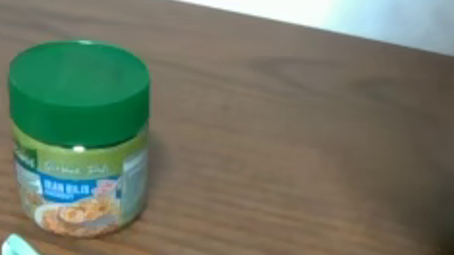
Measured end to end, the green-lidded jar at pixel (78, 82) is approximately 100 mm.
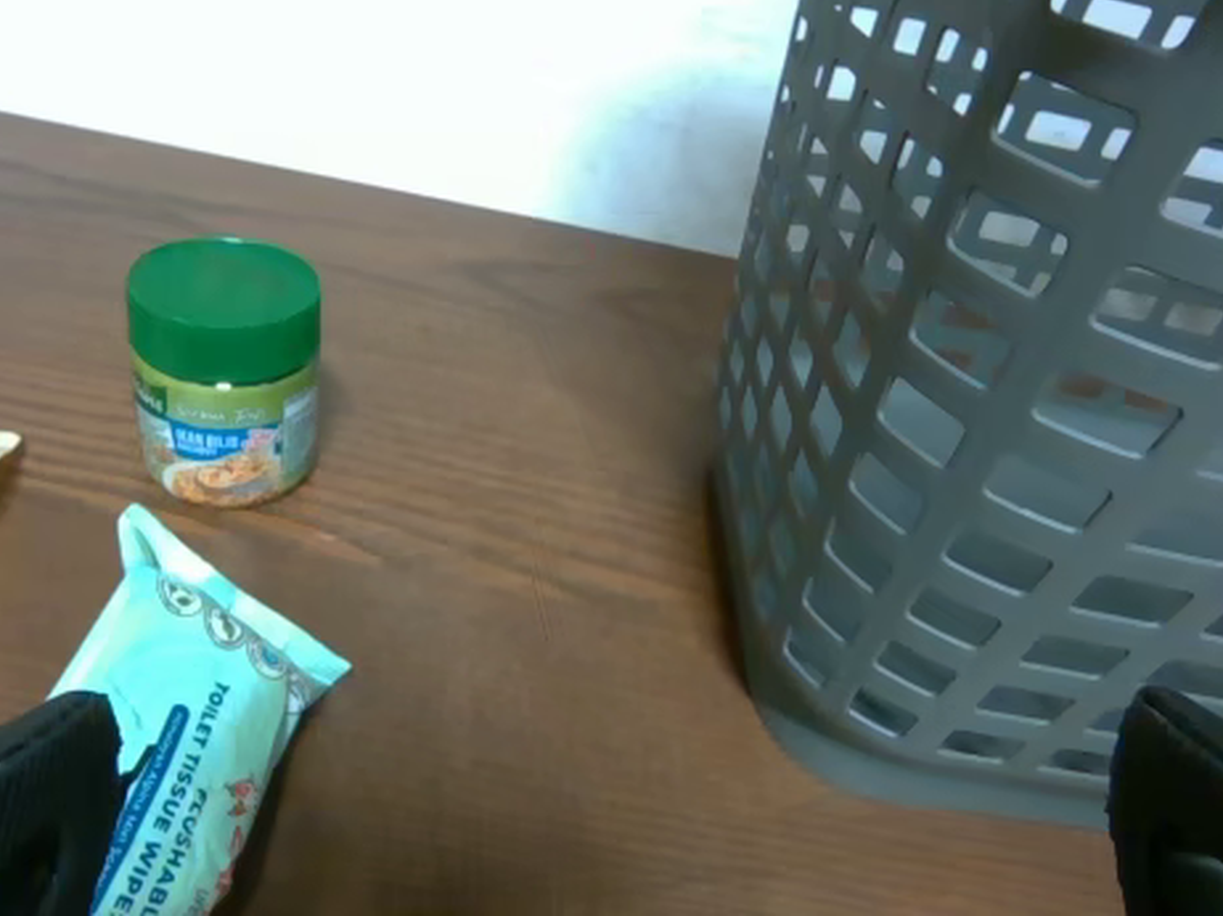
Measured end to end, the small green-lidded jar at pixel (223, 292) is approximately 99 mm.
